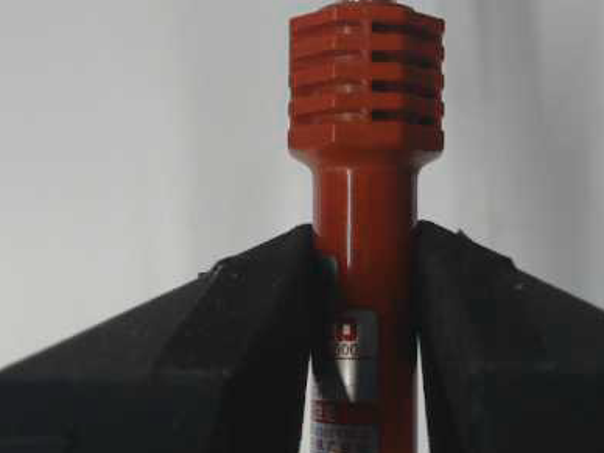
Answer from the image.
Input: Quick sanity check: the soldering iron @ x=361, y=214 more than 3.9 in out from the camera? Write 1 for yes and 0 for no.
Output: 1
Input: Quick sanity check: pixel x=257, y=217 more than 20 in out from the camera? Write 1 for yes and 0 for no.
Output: 0
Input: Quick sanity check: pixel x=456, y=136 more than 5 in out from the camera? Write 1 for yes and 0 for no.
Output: 1
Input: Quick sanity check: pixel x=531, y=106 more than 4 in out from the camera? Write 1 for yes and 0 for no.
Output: 1
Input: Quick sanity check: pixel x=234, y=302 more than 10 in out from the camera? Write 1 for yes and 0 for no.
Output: 0
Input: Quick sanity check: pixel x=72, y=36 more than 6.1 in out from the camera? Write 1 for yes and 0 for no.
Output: 1
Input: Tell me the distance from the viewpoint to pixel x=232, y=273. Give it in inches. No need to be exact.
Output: 5 in from the camera.
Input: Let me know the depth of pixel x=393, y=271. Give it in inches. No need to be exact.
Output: That's 6 in.
